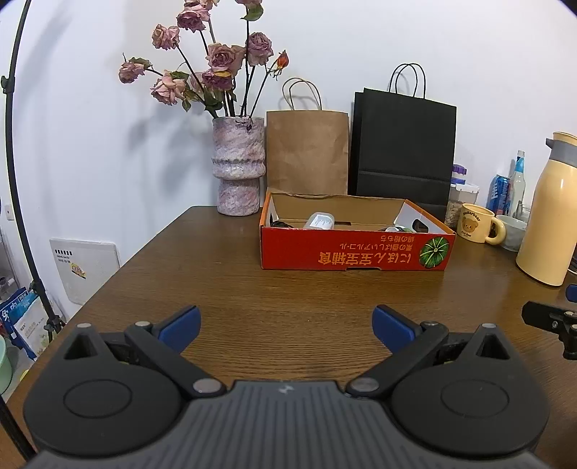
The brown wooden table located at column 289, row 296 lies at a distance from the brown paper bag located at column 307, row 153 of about 404 millimetres.
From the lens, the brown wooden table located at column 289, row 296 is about 354 millimetres away.
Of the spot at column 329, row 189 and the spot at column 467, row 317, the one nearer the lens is the spot at column 467, row 317.
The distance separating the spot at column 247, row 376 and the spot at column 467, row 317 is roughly 299 millimetres.
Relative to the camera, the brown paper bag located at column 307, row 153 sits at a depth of 635 millimetres.
